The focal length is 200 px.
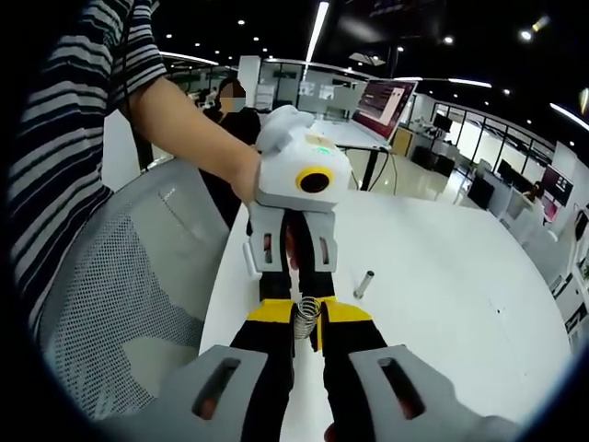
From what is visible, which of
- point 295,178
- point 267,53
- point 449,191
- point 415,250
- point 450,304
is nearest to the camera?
point 295,178

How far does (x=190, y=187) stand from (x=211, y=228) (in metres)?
0.085

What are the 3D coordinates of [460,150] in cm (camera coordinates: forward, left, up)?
(379.2, -434.0, 185.7)

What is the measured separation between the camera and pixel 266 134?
0.467ft

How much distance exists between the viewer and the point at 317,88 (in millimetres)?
4518

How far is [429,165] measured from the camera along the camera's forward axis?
3.921 m

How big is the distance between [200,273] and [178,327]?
0.323 ft

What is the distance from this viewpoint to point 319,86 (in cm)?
446.8

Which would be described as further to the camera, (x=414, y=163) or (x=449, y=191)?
(x=414, y=163)

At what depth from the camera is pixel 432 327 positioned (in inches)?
9.15

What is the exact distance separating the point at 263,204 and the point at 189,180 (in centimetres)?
19.8

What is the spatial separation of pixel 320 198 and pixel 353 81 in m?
5.811

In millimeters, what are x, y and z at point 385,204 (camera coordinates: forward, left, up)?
(554, -251, 41)

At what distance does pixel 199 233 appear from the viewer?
29.6 centimetres

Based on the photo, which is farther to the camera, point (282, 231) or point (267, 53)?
point (267, 53)

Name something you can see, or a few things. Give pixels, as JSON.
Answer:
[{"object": "mesh chair", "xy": [120, 276]}]

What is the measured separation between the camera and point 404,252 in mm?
383

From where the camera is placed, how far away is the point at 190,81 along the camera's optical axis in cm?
355.9
